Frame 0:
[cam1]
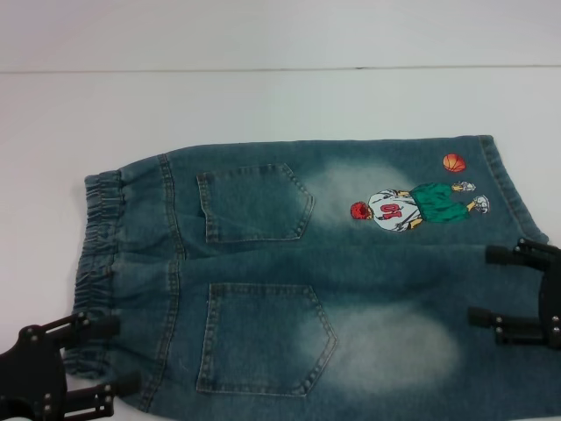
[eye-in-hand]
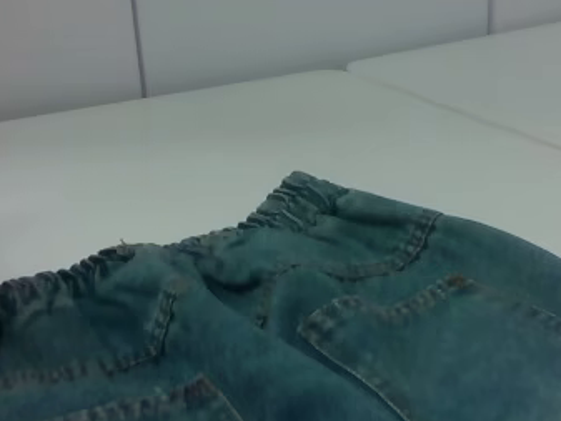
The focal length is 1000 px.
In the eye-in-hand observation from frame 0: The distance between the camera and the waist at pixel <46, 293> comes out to 50.8 cm.
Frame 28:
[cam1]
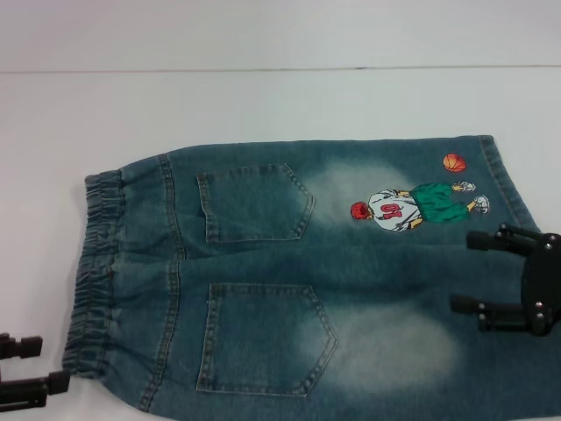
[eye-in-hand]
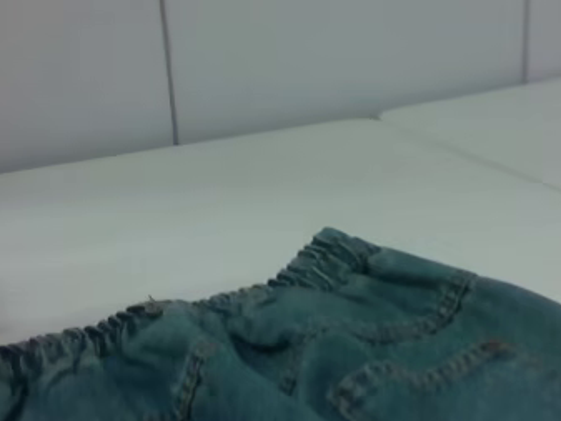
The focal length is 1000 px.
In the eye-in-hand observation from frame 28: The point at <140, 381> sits 47.9 cm from the camera.
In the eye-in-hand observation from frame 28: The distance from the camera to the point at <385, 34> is 94.9 cm.
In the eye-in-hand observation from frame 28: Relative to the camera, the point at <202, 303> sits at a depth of 56.3 cm.
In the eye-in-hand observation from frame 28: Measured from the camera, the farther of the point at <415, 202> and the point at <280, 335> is the point at <415, 202>.
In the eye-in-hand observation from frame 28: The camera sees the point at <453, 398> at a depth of 45.4 cm.
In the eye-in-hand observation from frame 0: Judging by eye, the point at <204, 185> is 68.4 cm from the camera.
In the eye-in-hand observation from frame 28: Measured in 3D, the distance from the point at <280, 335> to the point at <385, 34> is 51.0 cm.
